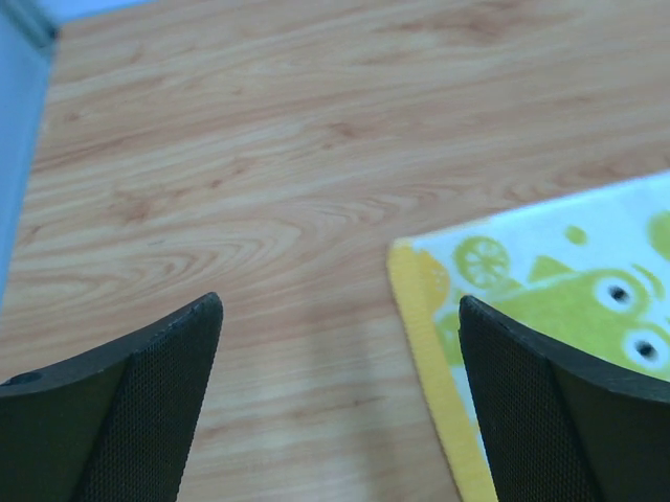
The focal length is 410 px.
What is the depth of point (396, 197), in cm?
30.3
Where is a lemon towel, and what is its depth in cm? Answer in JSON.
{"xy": [573, 266], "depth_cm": 26.1}
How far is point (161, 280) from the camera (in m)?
0.302
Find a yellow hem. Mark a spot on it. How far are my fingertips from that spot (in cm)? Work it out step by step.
Where the fingertips would meet: pixel (338, 310), depth: about 14.9 cm
Yellow hem: pixel (459, 445), depth: about 23.0 cm
Ahead = object depth - fingertip depth = 23.0 - 14.9 = 8.1 cm
Right of the fingertips: about 6.7 cm
Down from the fingertips: about 8.8 cm
Distance = sqrt(ahead^2 + right^2 + down^2) = sqrt(8.1^2 + 6.7^2 + 8.8^2) = 13.7 cm
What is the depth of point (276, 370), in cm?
26.3
